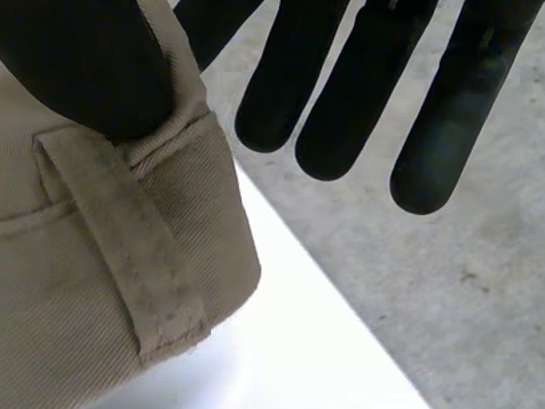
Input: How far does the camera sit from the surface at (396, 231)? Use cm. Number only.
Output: 50.5
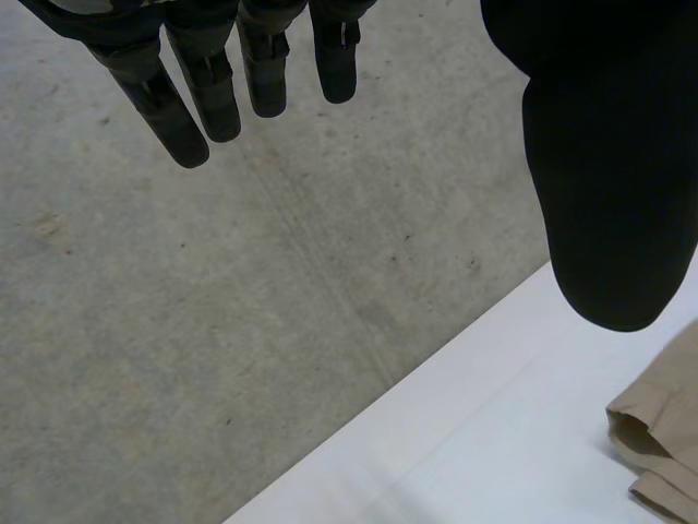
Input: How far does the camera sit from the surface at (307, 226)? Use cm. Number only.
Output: 58.4
